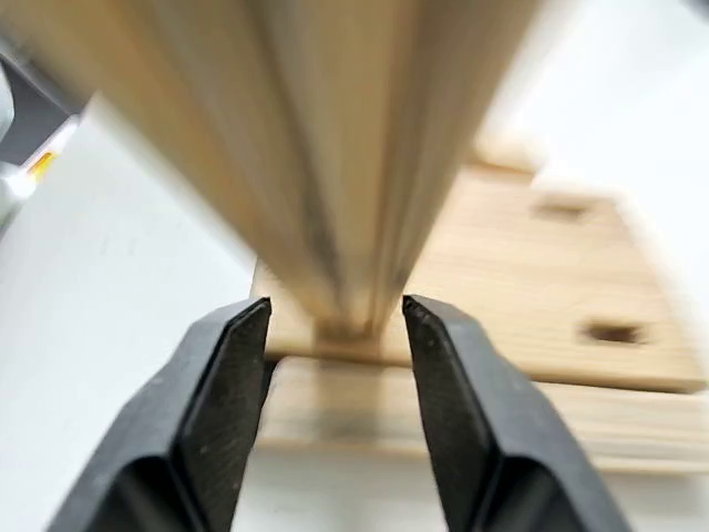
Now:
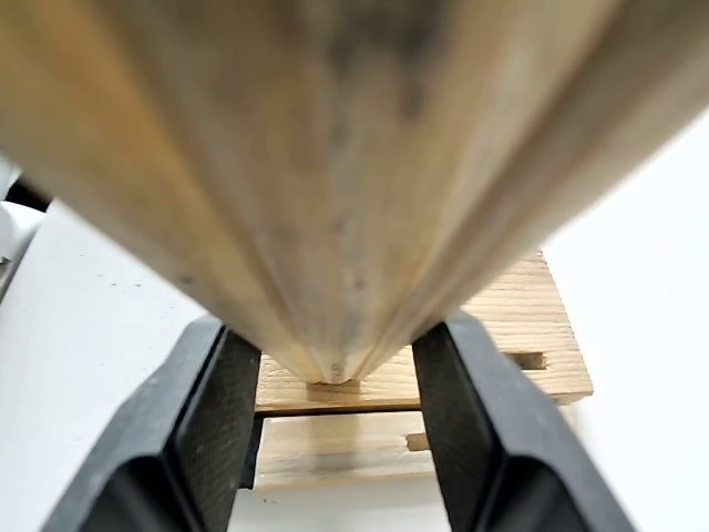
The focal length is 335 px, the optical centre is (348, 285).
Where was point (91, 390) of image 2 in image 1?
[75, 352]
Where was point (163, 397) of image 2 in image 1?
on the gripper
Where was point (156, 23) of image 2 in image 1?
out of view
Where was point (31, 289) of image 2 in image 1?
[23, 240]
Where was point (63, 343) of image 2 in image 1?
[51, 298]
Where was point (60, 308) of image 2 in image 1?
[52, 260]
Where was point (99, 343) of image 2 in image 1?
[90, 298]
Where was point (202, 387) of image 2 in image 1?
on the gripper
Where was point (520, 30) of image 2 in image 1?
out of view
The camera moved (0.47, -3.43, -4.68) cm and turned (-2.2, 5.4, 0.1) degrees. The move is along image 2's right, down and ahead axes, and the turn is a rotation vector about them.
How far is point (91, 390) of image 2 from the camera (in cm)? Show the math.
Same point in image 1: (75, 352)
Lens distortion: small
Without the rotation = (75, 352) rotated by (2.2, -5.4, -0.1) degrees = (20, 345)
Shift in x = 20 - 91 = -71 px
Pixels from centre = 20 - 348 = -328 px
Depth = (focal length * move right - pixels from centre * move ahead) / shift = (335 * 0.47 - (-328) * (-4.68)) / (-71) = (157.45 - 1535.04) / (-71) = -1377.59 / (-71) = 19.4 cm
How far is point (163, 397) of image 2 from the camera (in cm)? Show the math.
Same point in image 1: it moves with the camera, so can't triangulate
Estimated depth ≈ 6.0 cm
